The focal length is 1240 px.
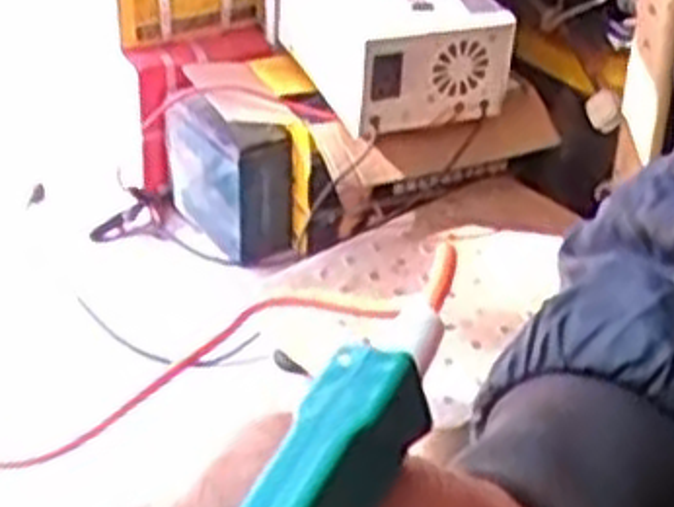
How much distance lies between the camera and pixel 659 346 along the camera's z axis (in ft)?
1.111

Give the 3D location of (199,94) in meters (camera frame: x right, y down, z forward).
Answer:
(-0.168, -0.195, 1.540)

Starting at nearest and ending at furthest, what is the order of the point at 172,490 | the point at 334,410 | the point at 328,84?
the point at 334,410 → the point at 172,490 → the point at 328,84

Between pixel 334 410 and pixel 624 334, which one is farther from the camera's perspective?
pixel 624 334

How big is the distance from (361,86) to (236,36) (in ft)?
1.056

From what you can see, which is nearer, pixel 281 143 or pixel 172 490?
pixel 172 490

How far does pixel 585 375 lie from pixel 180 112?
49.42 inches

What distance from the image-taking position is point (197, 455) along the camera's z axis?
129.8 centimetres

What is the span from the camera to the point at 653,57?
1388 millimetres

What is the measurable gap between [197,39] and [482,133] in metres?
0.408

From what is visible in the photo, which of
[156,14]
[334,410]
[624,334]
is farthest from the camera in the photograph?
[156,14]

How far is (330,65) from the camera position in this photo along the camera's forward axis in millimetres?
1460

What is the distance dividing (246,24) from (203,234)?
291 mm

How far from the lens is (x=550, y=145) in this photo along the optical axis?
5.086 ft

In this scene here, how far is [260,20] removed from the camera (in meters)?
1.666

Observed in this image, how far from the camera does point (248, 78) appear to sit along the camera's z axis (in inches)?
60.90

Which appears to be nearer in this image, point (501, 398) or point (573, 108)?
point (501, 398)

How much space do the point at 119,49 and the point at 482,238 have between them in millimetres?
561

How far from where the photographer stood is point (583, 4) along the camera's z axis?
1.530 meters

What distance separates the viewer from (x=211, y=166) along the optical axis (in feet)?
5.390

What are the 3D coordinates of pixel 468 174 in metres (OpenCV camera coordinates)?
(0.163, -0.098, 1.533)

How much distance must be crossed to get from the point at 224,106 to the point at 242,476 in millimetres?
1266

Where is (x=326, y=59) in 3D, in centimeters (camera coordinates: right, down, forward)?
(-1.3, -22.9, 146.9)
